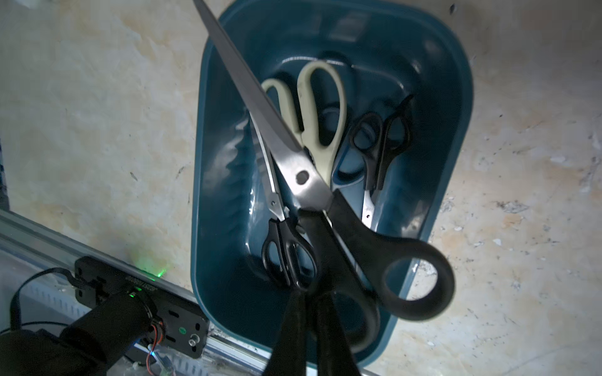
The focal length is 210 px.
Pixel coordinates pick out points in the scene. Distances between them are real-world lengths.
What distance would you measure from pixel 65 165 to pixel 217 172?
0.25 m

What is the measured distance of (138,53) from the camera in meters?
0.21

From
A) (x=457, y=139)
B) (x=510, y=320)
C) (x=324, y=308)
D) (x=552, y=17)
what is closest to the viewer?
(x=324, y=308)

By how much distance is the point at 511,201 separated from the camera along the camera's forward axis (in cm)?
17.7

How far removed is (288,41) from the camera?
0.528 ft

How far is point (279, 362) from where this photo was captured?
0.06 metres

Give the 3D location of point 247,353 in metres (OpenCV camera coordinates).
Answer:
(-0.074, 0.202, 0.270)

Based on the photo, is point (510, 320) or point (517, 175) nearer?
point (517, 175)

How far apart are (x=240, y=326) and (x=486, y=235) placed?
0.753 ft

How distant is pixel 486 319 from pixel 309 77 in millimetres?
265

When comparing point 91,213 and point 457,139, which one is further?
point 91,213

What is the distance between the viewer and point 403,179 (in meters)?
0.18

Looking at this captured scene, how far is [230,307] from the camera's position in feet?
0.64

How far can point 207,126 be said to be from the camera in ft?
0.48

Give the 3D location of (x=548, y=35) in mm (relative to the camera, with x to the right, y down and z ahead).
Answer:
(174, -100, 150)

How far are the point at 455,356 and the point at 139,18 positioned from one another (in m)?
0.45

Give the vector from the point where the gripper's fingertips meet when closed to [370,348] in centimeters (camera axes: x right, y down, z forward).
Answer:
(4.7, 6.2, 6.1)

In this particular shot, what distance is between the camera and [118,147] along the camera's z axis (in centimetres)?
24.1

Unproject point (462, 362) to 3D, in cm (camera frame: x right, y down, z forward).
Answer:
(16.2, 17.2, 21.8)

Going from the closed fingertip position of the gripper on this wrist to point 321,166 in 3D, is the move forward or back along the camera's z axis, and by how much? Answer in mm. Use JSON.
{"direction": "forward", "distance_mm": 76}

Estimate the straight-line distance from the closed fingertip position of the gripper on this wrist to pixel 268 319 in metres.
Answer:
0.13

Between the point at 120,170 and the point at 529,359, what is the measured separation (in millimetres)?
469

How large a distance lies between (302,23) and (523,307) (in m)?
0.29

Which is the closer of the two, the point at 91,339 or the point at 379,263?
the point at 379,263

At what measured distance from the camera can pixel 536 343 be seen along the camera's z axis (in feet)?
0.65

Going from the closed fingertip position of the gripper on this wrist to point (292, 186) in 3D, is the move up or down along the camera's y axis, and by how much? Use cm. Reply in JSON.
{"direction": "up", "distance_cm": 5.0}

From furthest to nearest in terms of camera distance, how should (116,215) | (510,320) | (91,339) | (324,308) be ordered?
(116,215)
(91,339)
(510,320)
(324,308)
